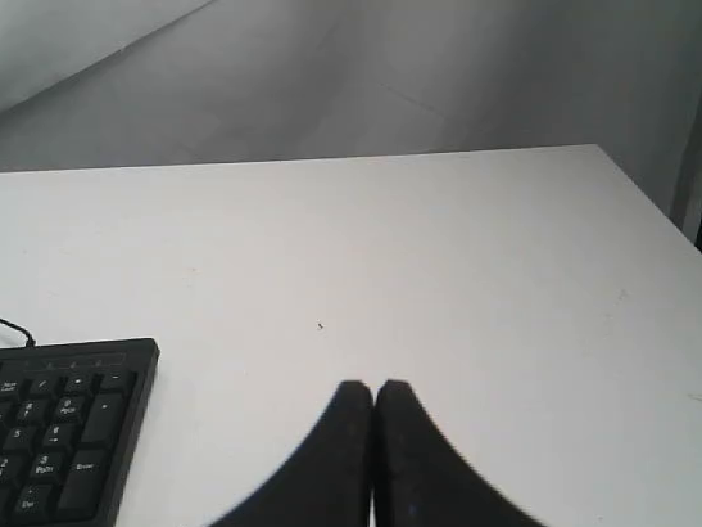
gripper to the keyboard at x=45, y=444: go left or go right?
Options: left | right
left
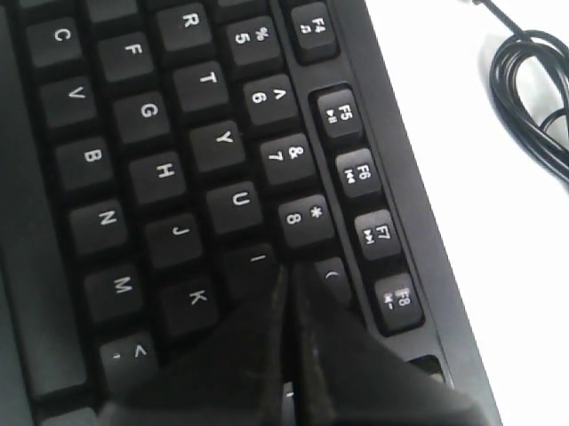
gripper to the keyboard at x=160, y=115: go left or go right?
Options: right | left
left
